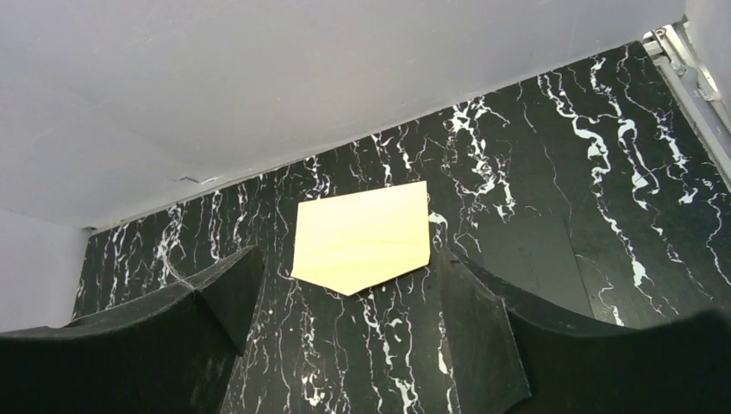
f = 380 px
Robot, how far forward along the gripper's pointing direction is the envelope @ (361, 235) from your fingertips in millimeters?
approx. 250 mm
How far do the fingertips need to slide left or right to match up with the envelope @ (361, 235) in millimeters?
4 mm right
